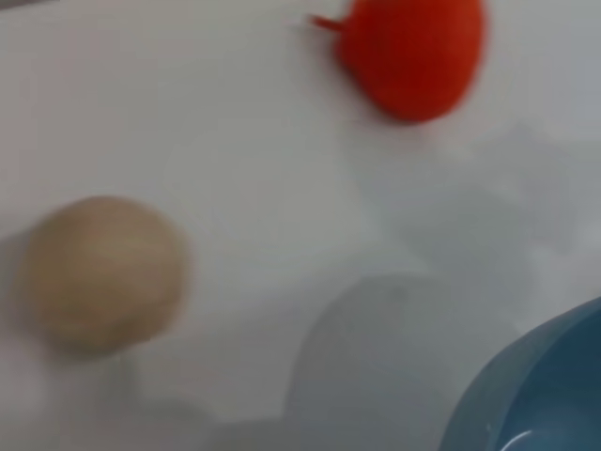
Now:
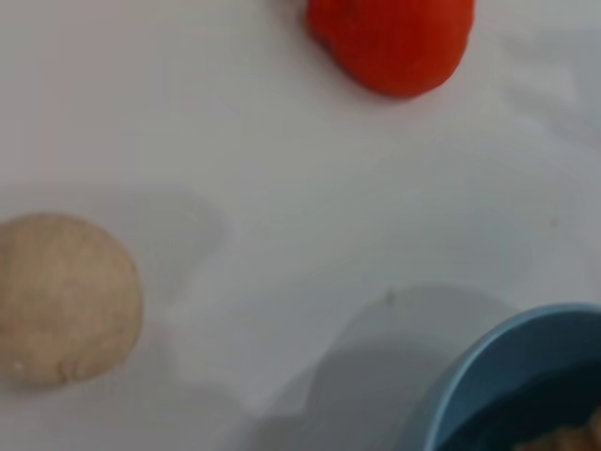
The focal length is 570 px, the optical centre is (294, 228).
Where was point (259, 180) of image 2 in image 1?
[293, 186]
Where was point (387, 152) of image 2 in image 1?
[403, 169]
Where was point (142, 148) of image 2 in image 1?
[193, 153]
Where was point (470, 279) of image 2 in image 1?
[474, 283]
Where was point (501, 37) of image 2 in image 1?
[503, 76]
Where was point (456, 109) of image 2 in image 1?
[463, 135]
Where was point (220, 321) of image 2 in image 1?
[258, 305]
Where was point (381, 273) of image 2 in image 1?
[397, 273]
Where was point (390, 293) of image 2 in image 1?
[404, 290]
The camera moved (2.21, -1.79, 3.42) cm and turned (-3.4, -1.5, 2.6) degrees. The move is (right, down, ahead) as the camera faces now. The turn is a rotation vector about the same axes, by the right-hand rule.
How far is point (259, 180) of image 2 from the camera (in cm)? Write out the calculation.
Same point in image 1: (293, 186)
Lens distortion: small
With the camera's turn undone = (293, 186) rotated by (3.4, 1.5, -2.6) degrees = (305, 152)
Parallax in x = 305 − 259 = 46 px
Pixels from centre = 305 − 294 = 11 px
Depth = (focal length × move right − pixels from centre × move ahead) ÷ parallax = (570 × 2.21 − 11 × 3.42) ÷ 46 = (1259.7 − 37.62) ÷ 46 = 1222.08 ÷ 46 = 26.6 cm
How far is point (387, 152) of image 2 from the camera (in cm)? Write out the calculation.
Same point in image 1: (403, 169)
Lens distortion: small
With the camera's turn undone = (403, 169) rotated by (3.4, 1.5, -2.6) degrees = (416, 129)
Parallax in x = 416 − 387 = 29 px
Pixels from centre = 416 − 294 = 122 px
Depth = (focal length × move right − pixels from centre × move ahead) ÷ parallax = (570 × 2.21 − 122 × 3.42) ÷ 29 = (1259.7 − 417.24) ÷ 29 = 842.46 ÷ 29 = 29.1 cm
